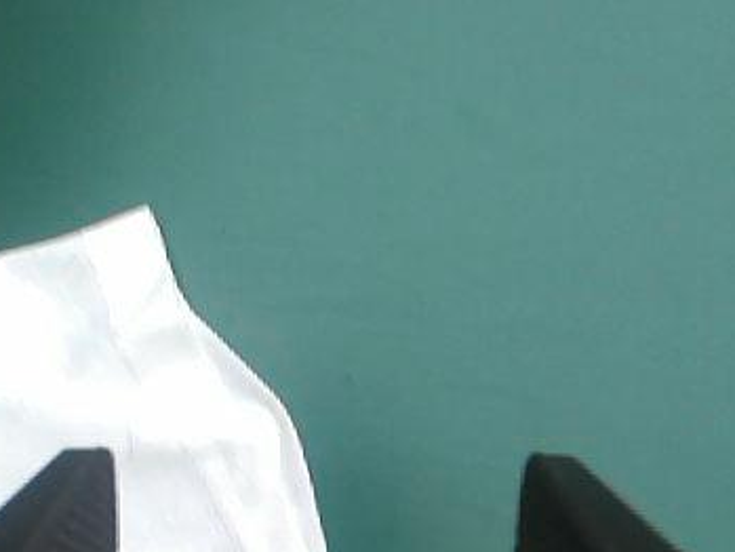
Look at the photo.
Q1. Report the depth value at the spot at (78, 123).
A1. 35.7cm

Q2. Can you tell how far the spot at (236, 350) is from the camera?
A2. 34.4cm

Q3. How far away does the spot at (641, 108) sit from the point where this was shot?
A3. 36.6cm

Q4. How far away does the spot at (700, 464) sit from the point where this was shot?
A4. 34.2cm

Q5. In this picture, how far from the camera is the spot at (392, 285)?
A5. 35.0cm

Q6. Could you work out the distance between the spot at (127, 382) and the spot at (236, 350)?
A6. 4.0cm

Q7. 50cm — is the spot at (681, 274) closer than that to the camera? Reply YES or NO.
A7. YES

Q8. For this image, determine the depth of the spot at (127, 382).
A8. 31.9cm

